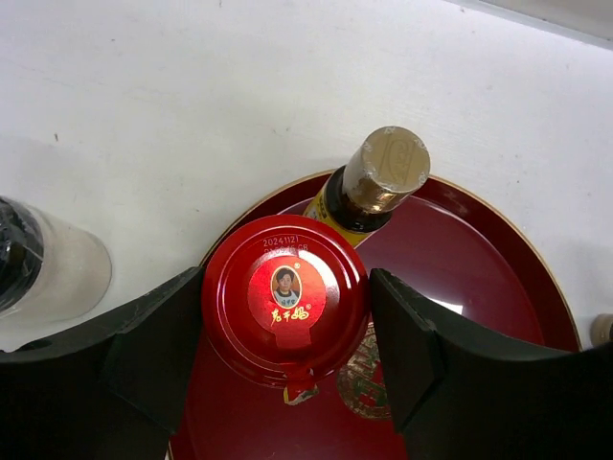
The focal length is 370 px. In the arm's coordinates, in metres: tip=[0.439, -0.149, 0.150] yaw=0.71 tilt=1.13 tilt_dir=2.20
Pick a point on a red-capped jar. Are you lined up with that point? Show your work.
Red-capped jar: pixel (285, 296)
Going straight down, the gripper lands at: (287, 276)
Gap right in the picture ≈ -0.001 m
Gap up in the picture ≈ -0.009 m
Picture right, in the arm's axes = (cos(yaw), sin(yaw)) = (cos(0.71), sin(0.71)) = (0.758, 0.652)
Picture up, in the arm's axes = (-sin(yaw), cos(yaw)) = (-0.652, 0.758)
Move = gap right · picture right + gap up · picture up = -0.001 · (0.758, 0.652) + (-0.009) · (-0.652, 0.758) = (0.005, -0.007) m
Goal = tip + move = (0.439, -0.149) + (0.005, -0.007) = (0.444, -0.156) m
Distance to move = √(0.005² + (-0.007)²) = 0.009 m
Lined up (within 0.02 m)? 0.009 < 0.02, so yes
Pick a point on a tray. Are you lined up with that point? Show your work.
Tray: pixel (445, 241)
Going straight down, the gripper lands at: (287, 276)
Gap right in the picture ≈ 0.148 m
Gap up in the picture ≈ 0.048 m
Picture right, in the arm's axes = (cos(yaw), sin(yaw)) = (cos(0.71), sin(0.71)) = (0.758, 0.652)
Picture up, in the arm's axes = (-sin(yaw), cos(yaw)) = (-0.652, 0.758)
Move = gap right · picture right + gap up · picture up = 0.148 · (0.758, 0.652) + 0.048 · (-0.652, 0.758) = (0.081, 0.133) m
Goal = tip + move = (0.439, -0.149) + (0.081, 0.133) = (0.520, -0.016) m
Distance to move = √(0.081² + 0.133²) = 0.156 m
Lined up (within 0.02 m)? 0.156 ≥ 0.02, so no
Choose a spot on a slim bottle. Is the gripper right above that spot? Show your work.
Slim bottle: pixel (388, 168)
Going straight down, the gripper lands at: (287, 276)
Gap right in the picture ≈ 0.035 m
Gap up in the picture ≈ 0.039 m
Picture right, in the arm's axes = (cos(yaw), sin(yaw)) = (cos(0.71), sin(0.71)) = (0.758, 0.652)
Picture up, in the arm's axes = (-sin(yaw), cos(yaw)) = (-0.652, 0.758)
Move = gap right · picture right + gap up · picture up = 0.035 · (0.758, 0.652) + 0.039 · (-0.652, 0.758) = (0.001, 0.052) m
Goal = tip + move = (0.439, -0.149) + (0.001, 0.052) = (0.440, -0.097) m
Distance to move = √(0.001² + 0.052²) = 0.052 m
Lined up (within 0.02 m)? 0.052 ≥ 0.02, so no
